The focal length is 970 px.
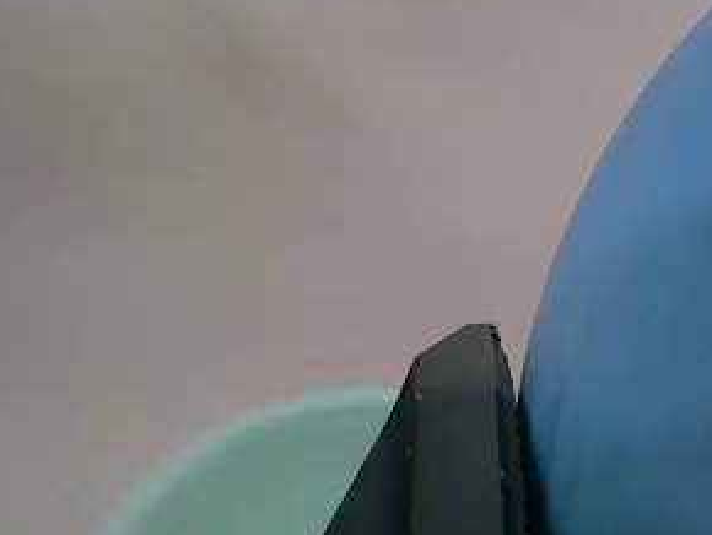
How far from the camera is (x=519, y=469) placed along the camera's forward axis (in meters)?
0.07

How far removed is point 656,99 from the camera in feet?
0.25

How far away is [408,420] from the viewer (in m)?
0.07

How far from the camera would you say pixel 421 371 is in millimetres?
82

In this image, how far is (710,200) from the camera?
0.200 ft

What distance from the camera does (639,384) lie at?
0.06m

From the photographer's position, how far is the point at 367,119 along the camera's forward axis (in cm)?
32.7

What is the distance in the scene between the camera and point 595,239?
73 mm

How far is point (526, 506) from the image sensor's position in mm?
70

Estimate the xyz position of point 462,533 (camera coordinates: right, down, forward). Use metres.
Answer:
(0.007, 0.017, 0.064)
